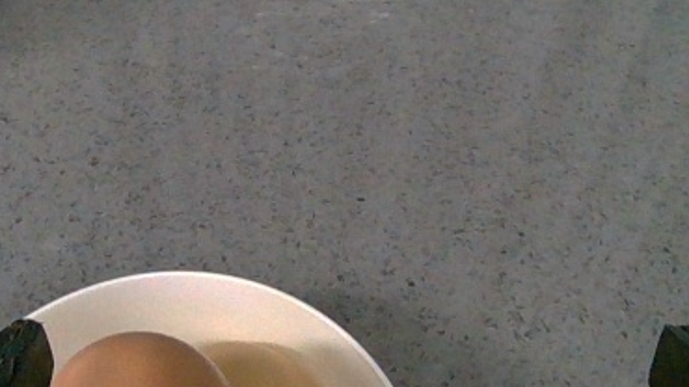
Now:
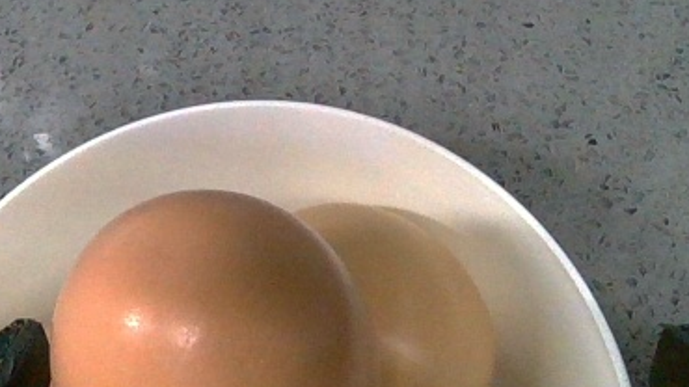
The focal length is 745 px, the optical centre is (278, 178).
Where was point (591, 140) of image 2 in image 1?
[410, 282]
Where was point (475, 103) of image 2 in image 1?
[324, 261]
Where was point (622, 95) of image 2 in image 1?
[431, 248]
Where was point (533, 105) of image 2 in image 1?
[367, 259]
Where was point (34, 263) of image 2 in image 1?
out of view
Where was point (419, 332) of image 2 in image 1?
out of view
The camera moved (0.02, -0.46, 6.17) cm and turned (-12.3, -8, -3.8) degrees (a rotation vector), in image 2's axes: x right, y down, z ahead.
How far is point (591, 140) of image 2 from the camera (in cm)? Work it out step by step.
In image 1: (410, 282)
Lens distortion: small
Corrected for the turn = (410, 282) rotated by (12.3, 8, 3.8) degrees = (517, 134)
Disparity in x = 517 - 591 = -74 px
Pixels from centre = 517 - 278 = 239 px
Depth = (focal length * move right - pixels from centre * move ahead) / disparity = (745 * 0.02 - 239 * 6.17) / (-74) = (14.9 - 1474.63) / (-74) = -1459.73 / (-74) = 19.7 cm
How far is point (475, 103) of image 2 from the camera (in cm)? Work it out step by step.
In image 1: (324, 261)
Lens distortion: small
Corrected for the turn = (324, 261) rotated by (12.3, 8, 3.8) degrees = (430, 107)
Disparity in x = 430 - 475 = -45 px
Pixels from centre = 430 - 278 = 152 px
Depth = (focal length * move right - pixels from centre * move ahead) / disparity = (745 * 0.02 - 152 * 6.17) / (-45) = (14.9 - 937.84) / (-45) = -922.94 / (-45) = 20.5 cm
